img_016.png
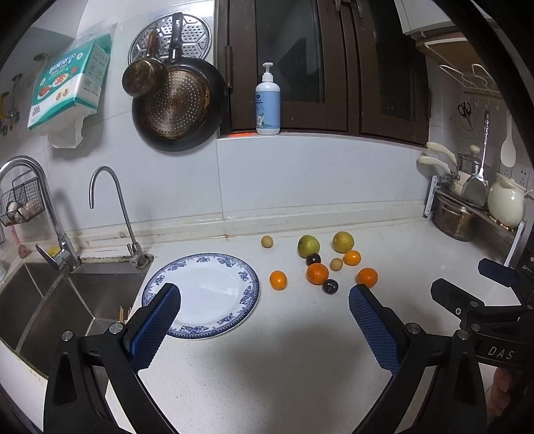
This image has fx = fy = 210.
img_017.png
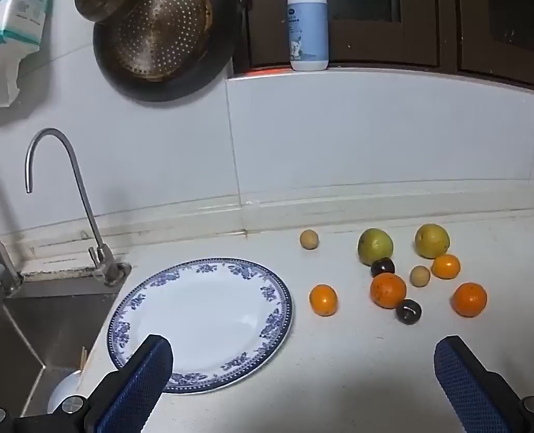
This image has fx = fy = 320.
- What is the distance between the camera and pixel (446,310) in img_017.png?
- 12.2 inches.
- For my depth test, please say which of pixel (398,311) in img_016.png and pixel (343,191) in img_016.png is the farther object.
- Pixel (343,191) in img_016.png.
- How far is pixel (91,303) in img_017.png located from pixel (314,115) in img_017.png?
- 18.0 inches.
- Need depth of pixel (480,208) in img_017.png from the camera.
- 19.8 inches.
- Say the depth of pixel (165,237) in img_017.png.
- 20.7 inches.
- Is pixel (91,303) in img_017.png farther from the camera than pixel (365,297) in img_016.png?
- Yes.
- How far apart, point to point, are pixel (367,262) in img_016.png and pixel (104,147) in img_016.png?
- 27.4 inches.
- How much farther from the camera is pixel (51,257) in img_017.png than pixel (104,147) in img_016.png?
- 6.1 inches.
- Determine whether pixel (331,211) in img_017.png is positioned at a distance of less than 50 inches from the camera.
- Yes.
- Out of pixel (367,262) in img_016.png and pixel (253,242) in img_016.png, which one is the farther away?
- Pixel (253,242) in img_016.png.
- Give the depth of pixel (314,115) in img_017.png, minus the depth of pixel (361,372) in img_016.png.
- 10.2 inches.
